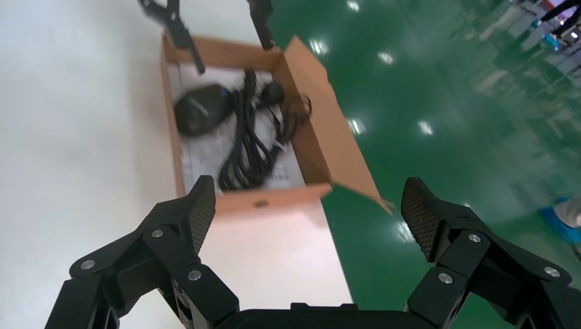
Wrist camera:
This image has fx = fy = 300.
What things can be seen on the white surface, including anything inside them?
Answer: An open cardboard box, a black rounded device, a bundled black cable
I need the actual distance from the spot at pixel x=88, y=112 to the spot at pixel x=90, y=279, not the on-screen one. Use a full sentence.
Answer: In the real scene, the spot at pixel x=88, y=112 and the spot at pixel x=90, y=279 are separated by 308mm, point to point.
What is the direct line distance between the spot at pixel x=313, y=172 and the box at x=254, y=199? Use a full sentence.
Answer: As the crow flies, the spot at pixel x=313, y=172 to the box at x=254, y=199 is 100mm.
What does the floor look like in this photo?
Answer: The floor is green and shiny, with bright lights reflecting off it.
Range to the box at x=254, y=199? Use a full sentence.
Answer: Seen from the camera, the box at x=254, y=199 lies at a depth of 313mm.
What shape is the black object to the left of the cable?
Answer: It is a rounded, roughly oval shape.
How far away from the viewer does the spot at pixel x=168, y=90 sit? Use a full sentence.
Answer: Relative to the camera, the spot at pixel x=168, y=90 sits at a depth of 341mm.
